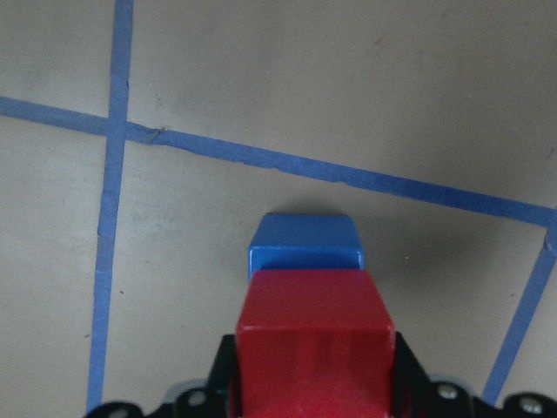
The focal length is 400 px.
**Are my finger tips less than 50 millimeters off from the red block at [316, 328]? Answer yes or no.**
yes

